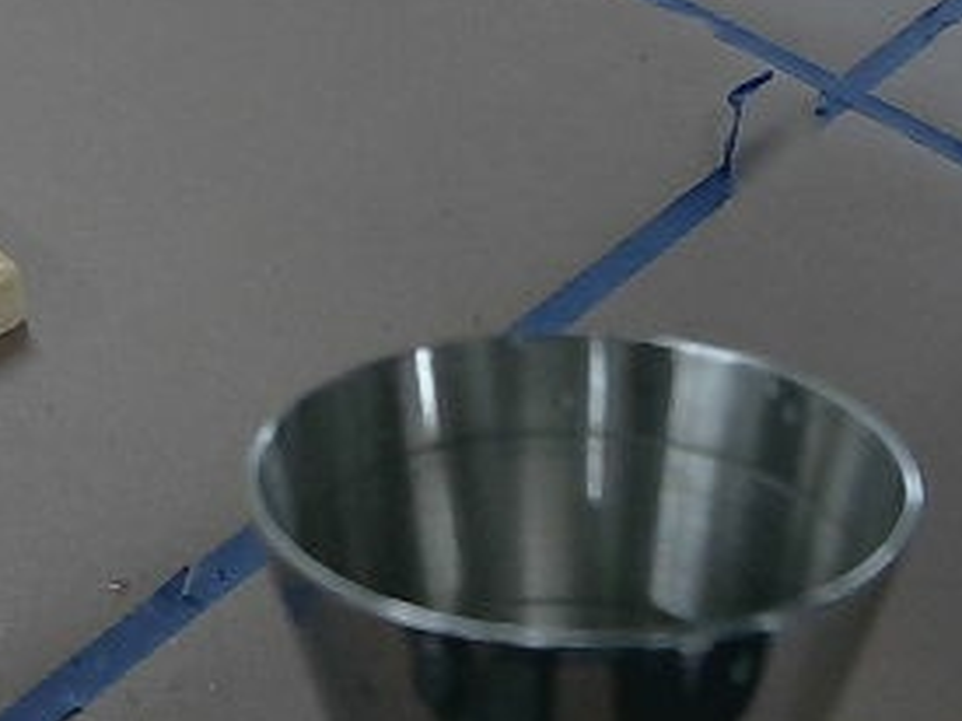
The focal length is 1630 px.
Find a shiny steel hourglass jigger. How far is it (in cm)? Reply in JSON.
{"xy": [582, 603], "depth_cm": 14.9}
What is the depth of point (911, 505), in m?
0.118
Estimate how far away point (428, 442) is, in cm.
14.2
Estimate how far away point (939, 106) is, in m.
0.493
